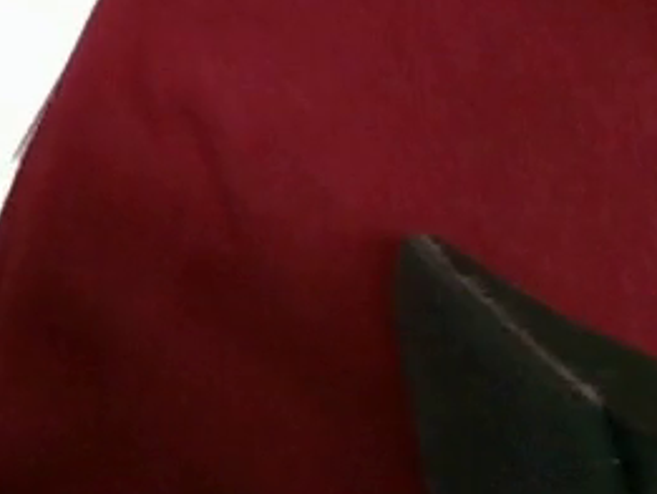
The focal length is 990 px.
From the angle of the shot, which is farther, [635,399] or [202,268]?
[202,268]

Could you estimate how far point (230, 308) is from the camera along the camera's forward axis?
0.159 metres

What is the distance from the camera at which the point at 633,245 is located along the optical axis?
16.0 cm

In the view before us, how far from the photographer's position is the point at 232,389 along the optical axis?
6.21 inches

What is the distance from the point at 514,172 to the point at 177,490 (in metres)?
0.072

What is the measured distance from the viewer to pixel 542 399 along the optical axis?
0.321ft

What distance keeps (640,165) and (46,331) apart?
3.78 inches

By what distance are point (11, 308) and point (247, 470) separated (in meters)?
0.045

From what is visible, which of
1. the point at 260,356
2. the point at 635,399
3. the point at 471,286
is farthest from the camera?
the point at 260,356

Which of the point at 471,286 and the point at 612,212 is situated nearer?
the point at 471,286

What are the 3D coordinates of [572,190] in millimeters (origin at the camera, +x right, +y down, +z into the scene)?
(37, -9, 161)

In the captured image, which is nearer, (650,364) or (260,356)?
(650,364)

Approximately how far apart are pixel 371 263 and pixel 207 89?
0.126ft

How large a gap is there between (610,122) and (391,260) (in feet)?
0.131

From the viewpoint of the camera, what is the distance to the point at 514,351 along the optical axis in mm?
105

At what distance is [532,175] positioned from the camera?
0.161m

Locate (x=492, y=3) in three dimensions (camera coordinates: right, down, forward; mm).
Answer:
(26, -39, 162)

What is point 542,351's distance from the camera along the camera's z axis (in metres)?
0.101

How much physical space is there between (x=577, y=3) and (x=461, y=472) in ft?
0.259

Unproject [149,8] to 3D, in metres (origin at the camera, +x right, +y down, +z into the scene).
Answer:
(-0.030, -0.040, 0.162)

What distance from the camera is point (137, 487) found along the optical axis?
155 mm

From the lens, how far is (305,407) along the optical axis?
15.9 centimetres

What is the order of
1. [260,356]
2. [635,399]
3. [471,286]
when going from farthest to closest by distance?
[260,356], [471,286], [635,399]
